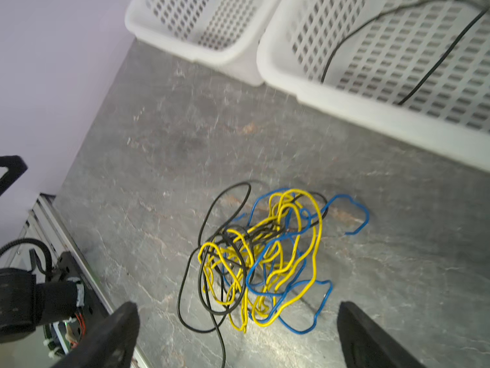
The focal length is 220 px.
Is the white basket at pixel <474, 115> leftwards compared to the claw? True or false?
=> False
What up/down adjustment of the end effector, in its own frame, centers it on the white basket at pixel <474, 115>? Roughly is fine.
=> 2 in up
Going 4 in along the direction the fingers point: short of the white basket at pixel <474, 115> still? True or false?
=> True
